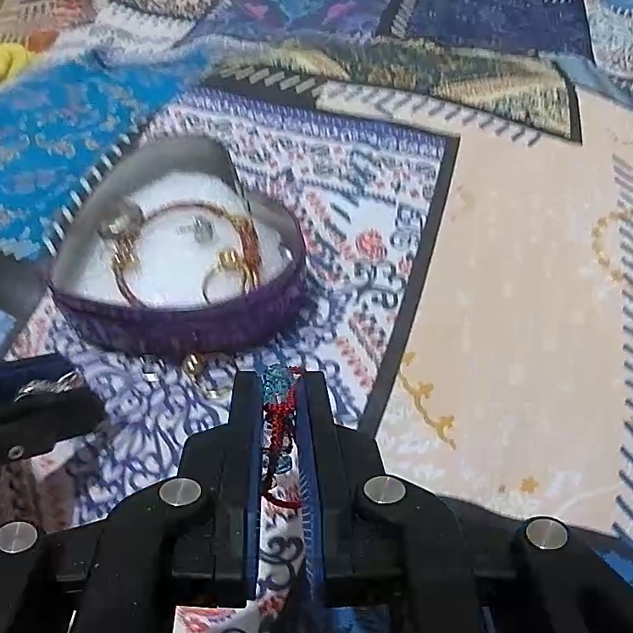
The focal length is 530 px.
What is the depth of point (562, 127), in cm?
27.5
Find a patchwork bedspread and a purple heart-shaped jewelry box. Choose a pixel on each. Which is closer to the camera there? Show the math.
Patchwork bedspread: at (466, 91), depth ≈ 29.5 cm
Purple heart-shaped jewelry box: at (231, 325), depth ≈ 19.1 cm
Comparison: 19.1 < 29.5
Closer: purple heart-shaped jewelry box
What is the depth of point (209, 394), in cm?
19.0
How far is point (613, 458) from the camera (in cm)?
15.1
